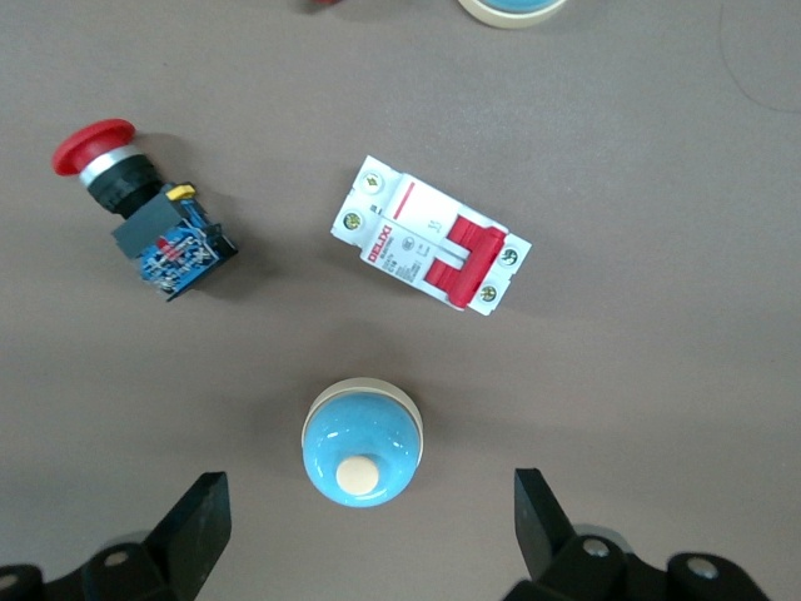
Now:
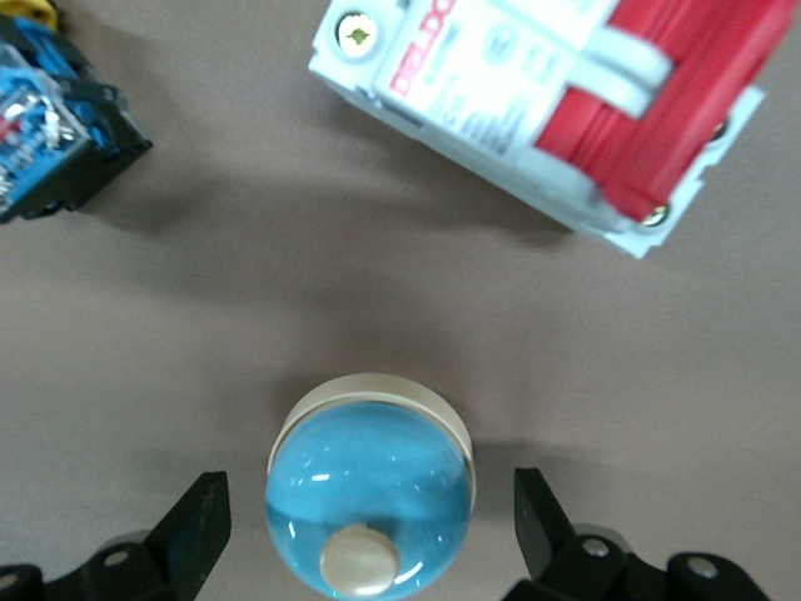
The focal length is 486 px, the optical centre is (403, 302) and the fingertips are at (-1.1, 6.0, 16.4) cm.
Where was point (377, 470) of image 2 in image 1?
[366, 428]
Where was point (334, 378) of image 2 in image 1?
[341, 379]
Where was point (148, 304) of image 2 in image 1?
[232, 339]
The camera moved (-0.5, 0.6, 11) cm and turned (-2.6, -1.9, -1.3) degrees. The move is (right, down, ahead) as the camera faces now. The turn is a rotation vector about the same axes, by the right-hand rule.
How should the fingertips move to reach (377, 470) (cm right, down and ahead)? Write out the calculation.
Match in image 1: (366, 428)
Lens distortion: small
Corrected for the turn = (366, 428) rotated by (2.6, 1.9, 1.3) degrees = (380, 404)
Disparity in y = 404 - 470 = -66 px
Pixels from centre = 404 - 302 = 102 px
Depth = (focal length * move down - pixels from centre * move ahead) / disparity = (486 * 0.6 - 102 * 11) / (-66) = (291.6 - 1122) / (-66) = -830.4 / (-66) = 12.6 cm
Right of the camera = (x - centre x) * depth / focal length = (377 - 403) * 12.6 / 486 = -0.7 cm
Down from the camera = (y - centre y) * depth / focal length = (470 - 302) * 12.6 / 486 = 4.4 cm
Offset = (right, down, depth) - fingertips = (-0.7, 4.4, 12.6) - (-1.1, 6.0, 16.4) = (0.4, -1.6, -3.8) cm
Between the fingers? no
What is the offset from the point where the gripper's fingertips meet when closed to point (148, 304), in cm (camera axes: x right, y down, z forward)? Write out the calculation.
Match in image 1: (232, 339)
Lens distortion: small
Corrected for the turn = (232, 339) rotated by (2.6, 1.9, 1.3) degrees = (250, 313)
Disparity in x = 250 - 148 = 102 px
Pixels from centre = 250 - 403 = -153 px
Depth = (focal length * move right - pixels from centre * move ahead) / disparity = (486 * (-0.5) - (-153) * 11) / 102 = (-243 - (-1683)) / 102 = 1440 / 102 = 14.1 cm
Right of the camera = (x - centre x) * depth / focal length = (148 - 403) * 14.1 / 486 = -7.4 cm
Down from the camera = (y - centre y) * depth / focal length = (304 - 302) * 14.1 / 486 = 0.1 cm
Offset = (right, down, depth) - fingertips = (-7.4, 0.1, 14.1) - (-1.1, 6.0, 16.4) = (-6.3, -5.9, -2.3) cm
Between the fingers? no
